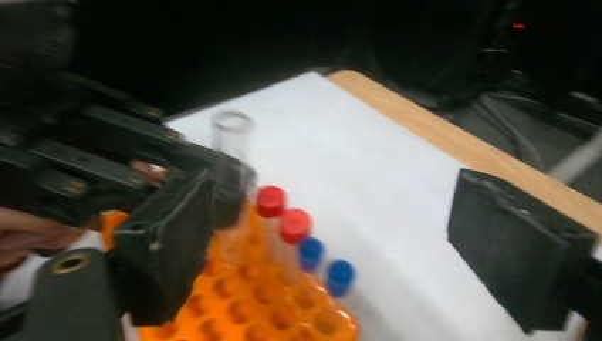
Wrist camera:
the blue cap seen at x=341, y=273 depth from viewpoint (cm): 17.0
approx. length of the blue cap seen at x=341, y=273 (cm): 2.0
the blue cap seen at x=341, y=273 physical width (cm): 1.4
